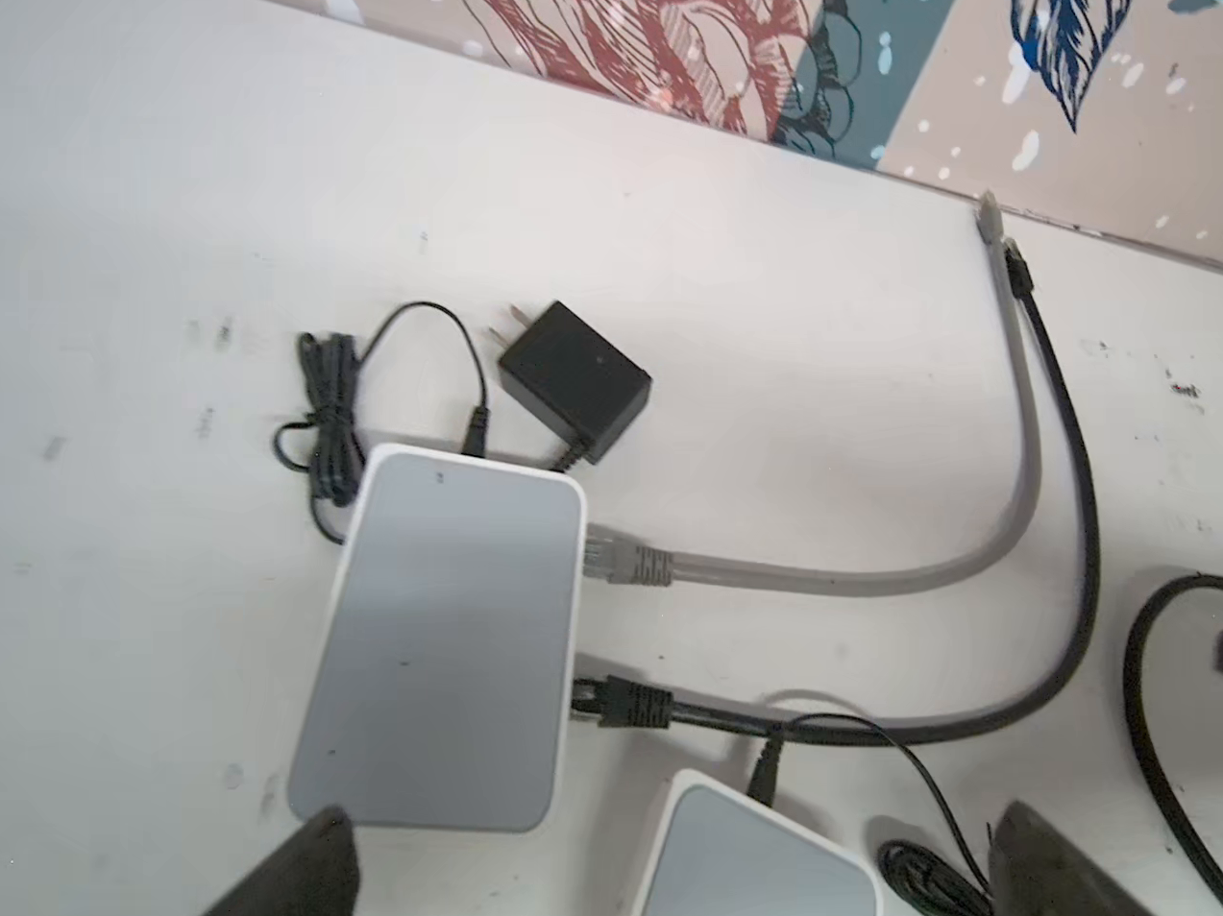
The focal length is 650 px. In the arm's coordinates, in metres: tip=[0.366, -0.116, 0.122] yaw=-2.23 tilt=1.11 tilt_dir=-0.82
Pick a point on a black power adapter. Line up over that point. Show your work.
Black power adapter: pixel (575, 379)
Where the gripper would land: (540, 896)
Error right in the image ~ -0.009 m (measured in the arm's xy plane; from this camera angle, the point appears right of the landing spot)
Error up in the image ~ 0.151 m
Image right, in the arm's axes = (cos(yaw), sin(yaw)) = (cos(-2.23), sin(-2.23)) = (-0.612, -0.790)
Image up, in the arm's axes = (-sin(yaw), cos(yaw)) = (0.790, -0.612)
Move = error right * image right + error up * image up = -0.009 * (-0.612, -0.790) + 0.151 * (0.790, -0.612) = (0.125, -0.085) m
Goal = tip + move = (0.366, -0.116) + (0.125, -0.085) = (0.491, -0.201) m
Length of the move = sqrt(0.125**2 + (-0.085)**2) = 0.151 m
Already lined up (within 0.02 m)? 0.151 >= 0.02, so no
